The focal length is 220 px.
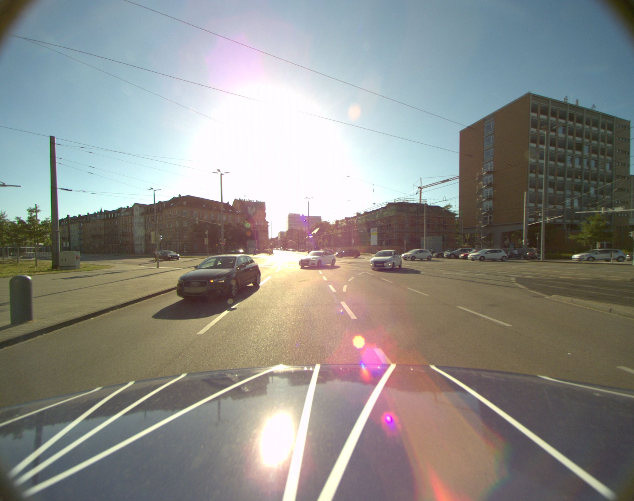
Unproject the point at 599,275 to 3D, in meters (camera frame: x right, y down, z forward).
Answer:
(16.51, 1.33, 13.09)

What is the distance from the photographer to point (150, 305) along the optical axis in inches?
278

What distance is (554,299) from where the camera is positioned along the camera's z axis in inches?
300

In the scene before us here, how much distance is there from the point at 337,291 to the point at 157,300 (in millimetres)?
6466

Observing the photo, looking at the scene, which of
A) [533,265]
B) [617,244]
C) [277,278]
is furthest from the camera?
[617,244]

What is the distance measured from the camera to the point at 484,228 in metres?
63.3

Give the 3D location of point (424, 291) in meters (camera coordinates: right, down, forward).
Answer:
(4.18, 1.53, 8.78)

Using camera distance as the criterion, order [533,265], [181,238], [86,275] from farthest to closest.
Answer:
[181,238] → [533,265] → [86,275]

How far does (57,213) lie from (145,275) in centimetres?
952

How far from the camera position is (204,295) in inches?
282

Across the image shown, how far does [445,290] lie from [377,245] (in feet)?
164

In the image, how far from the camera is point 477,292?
8696 millimetres

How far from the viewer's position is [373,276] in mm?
13303

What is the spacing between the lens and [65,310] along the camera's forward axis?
6257 mm

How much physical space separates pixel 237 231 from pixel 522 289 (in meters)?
80.1

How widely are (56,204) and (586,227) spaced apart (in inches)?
2486

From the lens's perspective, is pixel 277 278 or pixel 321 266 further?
pixel 321 266

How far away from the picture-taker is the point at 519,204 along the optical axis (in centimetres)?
5478

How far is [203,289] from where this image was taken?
7.21m

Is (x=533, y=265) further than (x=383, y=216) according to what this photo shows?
No

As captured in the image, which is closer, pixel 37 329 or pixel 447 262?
pixel 37 329

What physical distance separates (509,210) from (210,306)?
73.5 meters

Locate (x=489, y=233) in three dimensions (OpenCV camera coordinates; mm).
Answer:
(46540, -5267, 60688)
